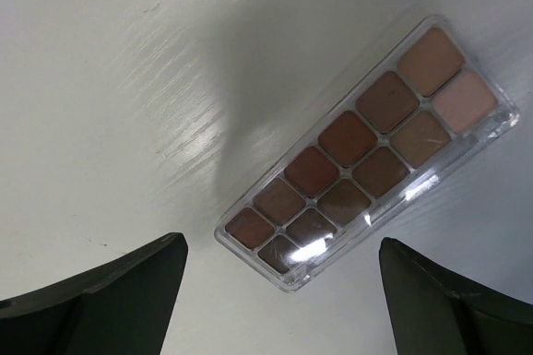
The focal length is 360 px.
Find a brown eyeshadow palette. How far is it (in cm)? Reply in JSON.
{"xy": [420, 114], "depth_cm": 14.2}
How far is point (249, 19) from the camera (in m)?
0.134
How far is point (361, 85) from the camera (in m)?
0.140
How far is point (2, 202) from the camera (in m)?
0.183
